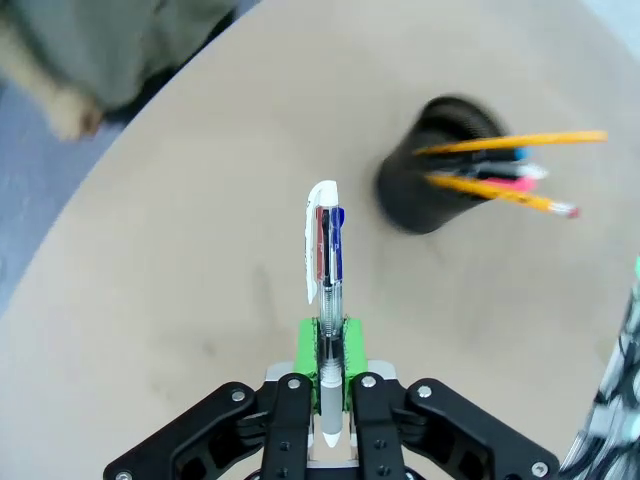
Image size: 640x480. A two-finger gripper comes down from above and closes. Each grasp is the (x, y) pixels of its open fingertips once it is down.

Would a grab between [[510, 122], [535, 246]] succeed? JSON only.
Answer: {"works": true}

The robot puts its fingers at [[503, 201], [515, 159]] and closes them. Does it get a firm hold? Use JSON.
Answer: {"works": false, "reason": "too_narrow"}

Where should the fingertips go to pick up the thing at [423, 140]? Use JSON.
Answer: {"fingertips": [[499, 231], [517, 134]]}

